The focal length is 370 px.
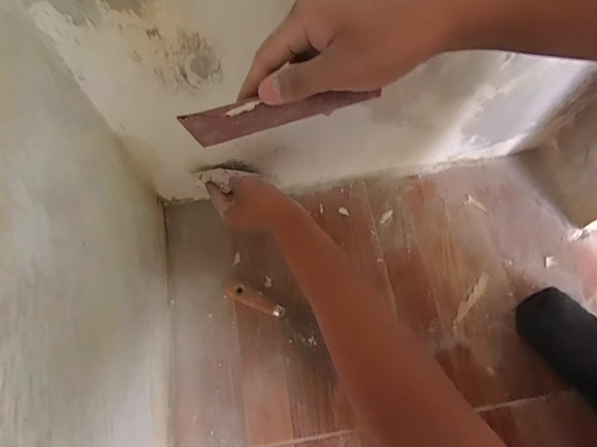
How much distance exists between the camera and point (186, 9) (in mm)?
297

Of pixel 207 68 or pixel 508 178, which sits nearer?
pixel 207 68

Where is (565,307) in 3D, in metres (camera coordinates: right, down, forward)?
(0.373, 0.118, 0.514)

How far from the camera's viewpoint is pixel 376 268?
1.821 feet

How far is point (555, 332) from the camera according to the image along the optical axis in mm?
509

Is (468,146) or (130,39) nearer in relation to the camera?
(130,39)

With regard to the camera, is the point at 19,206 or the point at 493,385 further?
the point at 493,385

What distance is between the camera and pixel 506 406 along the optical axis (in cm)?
49.1

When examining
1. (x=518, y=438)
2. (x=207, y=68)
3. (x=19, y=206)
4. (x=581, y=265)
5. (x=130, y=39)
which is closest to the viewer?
(x=19, y=206)

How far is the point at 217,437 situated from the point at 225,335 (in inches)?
4.98

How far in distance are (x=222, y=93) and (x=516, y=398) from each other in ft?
1.78

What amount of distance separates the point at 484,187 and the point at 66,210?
58.3 cm

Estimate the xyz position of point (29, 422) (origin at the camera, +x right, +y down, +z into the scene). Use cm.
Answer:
(-16.3, 12.1, 22.2)

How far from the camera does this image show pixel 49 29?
293 mm

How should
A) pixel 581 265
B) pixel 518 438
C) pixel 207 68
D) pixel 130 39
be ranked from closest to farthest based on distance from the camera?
pixel 130 39 → pixel 207 68 → pixel 518 438 → pixel 581 265

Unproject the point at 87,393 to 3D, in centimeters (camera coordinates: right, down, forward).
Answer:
(-16.9, 13.7, 29.4)

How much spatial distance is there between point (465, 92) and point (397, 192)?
7.50 inches

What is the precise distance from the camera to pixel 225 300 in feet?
1.76

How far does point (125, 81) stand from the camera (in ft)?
1.16

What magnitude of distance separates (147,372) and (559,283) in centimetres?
58.4

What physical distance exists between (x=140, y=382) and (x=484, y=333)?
452 millimetres

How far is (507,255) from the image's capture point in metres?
0.56

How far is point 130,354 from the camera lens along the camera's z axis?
1.296 ft
